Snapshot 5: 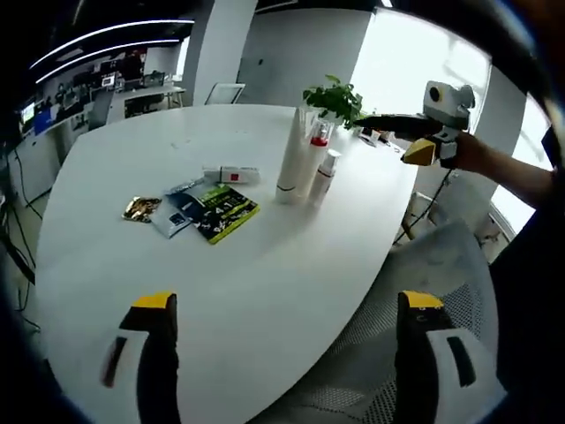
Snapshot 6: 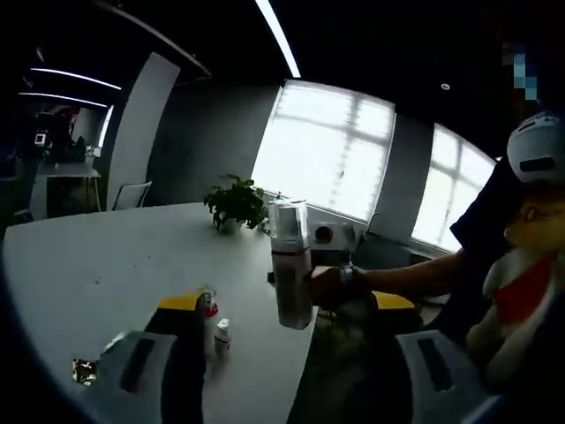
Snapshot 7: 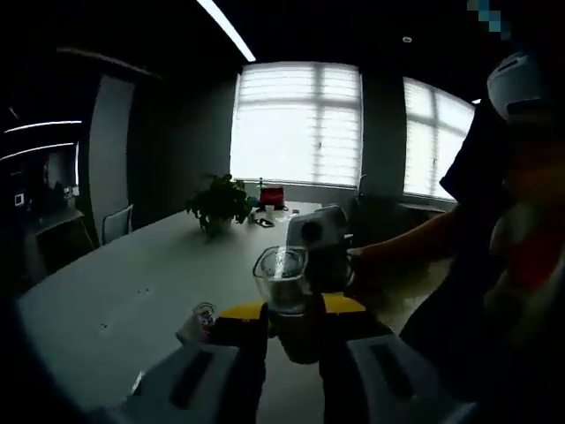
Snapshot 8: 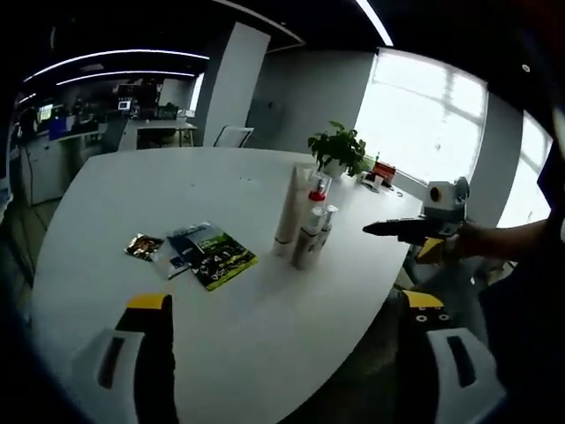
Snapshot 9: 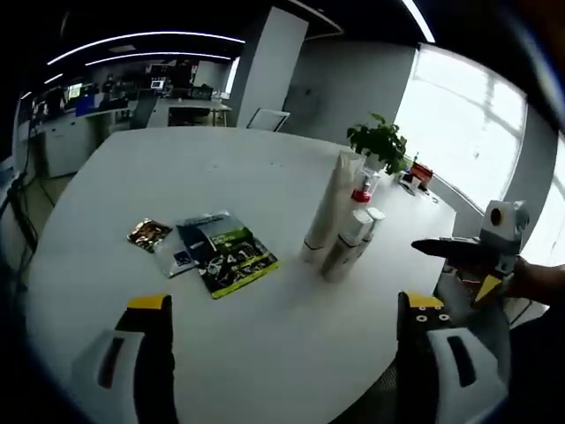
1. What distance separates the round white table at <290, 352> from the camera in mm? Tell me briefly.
Somewhere near 172 mm.
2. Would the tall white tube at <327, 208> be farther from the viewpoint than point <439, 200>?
No
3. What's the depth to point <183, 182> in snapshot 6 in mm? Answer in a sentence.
It's roughly 2876 mm from the lens.
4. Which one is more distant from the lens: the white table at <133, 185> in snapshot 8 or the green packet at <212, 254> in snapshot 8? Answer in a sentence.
That would be the white table.
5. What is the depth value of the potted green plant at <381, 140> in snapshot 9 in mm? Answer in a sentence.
That's 842 mm.
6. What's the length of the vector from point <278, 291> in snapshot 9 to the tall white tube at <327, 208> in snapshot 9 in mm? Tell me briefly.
Around 135 mm, point to point.
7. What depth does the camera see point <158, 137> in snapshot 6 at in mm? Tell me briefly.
About 2941 mm.
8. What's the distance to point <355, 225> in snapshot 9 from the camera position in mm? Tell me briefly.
About 227 mm from the camera.
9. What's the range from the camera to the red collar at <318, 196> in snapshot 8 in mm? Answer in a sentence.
That's 352 mm.
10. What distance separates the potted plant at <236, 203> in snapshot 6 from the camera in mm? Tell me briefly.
Depth: 1014 mm.
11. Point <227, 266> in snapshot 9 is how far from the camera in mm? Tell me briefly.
Somewhere near 251 mm.
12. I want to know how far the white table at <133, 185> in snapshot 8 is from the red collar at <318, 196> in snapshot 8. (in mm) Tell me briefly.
About 554 mm.
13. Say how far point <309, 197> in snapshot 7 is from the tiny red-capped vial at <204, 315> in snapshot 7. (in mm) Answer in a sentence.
The distance is about 2288 mm.
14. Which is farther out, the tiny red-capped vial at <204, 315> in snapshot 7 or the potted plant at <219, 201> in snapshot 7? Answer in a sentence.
The farther one is the potted plant.
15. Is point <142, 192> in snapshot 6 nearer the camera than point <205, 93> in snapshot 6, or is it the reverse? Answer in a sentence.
Point <142, 192> in snapshot 6 is closer.
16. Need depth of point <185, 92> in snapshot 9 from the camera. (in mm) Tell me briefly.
Somewhere near 2671 mm.
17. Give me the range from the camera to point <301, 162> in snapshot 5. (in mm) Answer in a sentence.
The depth is 323 mm.
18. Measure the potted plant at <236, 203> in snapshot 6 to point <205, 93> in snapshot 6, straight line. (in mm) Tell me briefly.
Best guess: 2965 mm.
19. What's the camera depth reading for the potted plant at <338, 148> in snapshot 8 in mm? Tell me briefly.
Looks like 1003 mm.
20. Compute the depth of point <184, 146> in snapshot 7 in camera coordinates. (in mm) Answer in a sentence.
I'd estimate 2497 mm.
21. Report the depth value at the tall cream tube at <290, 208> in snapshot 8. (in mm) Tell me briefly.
Approximately 322 mm.
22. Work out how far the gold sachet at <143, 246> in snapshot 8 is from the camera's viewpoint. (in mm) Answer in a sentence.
I'd estimate 273 mm.
